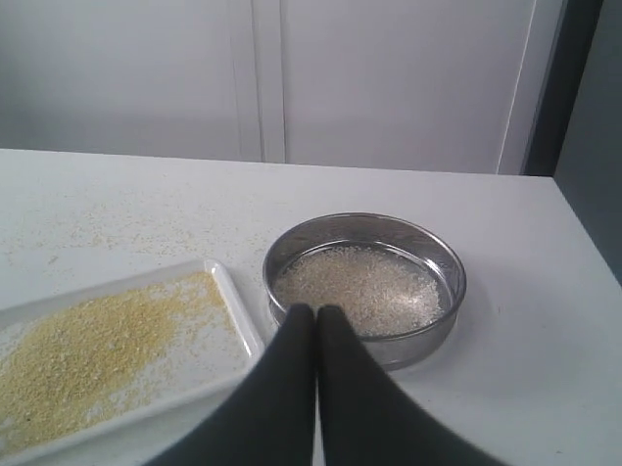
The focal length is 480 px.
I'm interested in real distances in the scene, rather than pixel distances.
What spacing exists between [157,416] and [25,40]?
92.2 cm

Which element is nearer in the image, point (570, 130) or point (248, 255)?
point (248, 255)

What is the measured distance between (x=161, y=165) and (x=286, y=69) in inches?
12.64

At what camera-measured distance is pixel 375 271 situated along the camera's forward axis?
1.844 ft

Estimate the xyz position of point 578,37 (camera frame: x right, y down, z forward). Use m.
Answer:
(0.427, -0.312, 0.767)

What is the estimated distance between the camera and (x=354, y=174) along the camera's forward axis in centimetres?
77.6

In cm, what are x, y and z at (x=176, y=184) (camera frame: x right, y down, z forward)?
(-20.7, -7.5, 74.1)

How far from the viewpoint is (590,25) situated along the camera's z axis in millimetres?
746

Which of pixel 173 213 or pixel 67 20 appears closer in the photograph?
pixel 173 213

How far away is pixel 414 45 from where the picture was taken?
87.8 centimetres

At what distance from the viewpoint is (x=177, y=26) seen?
3.026 ft

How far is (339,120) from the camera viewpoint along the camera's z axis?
975 millimetres

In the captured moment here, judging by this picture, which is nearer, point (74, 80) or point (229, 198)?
point (229, 198)

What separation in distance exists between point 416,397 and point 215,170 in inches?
19.48

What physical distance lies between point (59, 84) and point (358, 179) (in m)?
0.71

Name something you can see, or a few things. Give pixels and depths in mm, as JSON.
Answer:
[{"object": "tray", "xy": [242, 326], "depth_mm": 488}, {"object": "sieve", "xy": [364, 287], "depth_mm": 539}]

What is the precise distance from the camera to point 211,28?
36.02 inches

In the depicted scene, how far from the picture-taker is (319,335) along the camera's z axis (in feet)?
0.34
